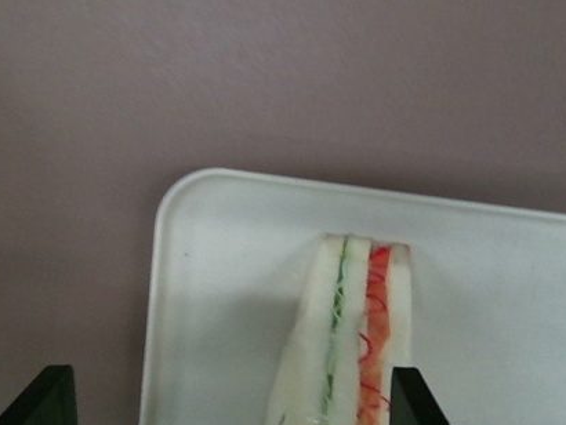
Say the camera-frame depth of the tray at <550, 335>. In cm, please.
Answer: ~30.5 cm
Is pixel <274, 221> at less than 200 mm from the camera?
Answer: No
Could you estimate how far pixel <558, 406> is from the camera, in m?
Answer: ~0.313 m
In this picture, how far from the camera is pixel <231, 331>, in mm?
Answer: ~307 mm
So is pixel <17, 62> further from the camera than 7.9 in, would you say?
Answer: Yes
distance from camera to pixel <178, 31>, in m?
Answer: ~0.276 m
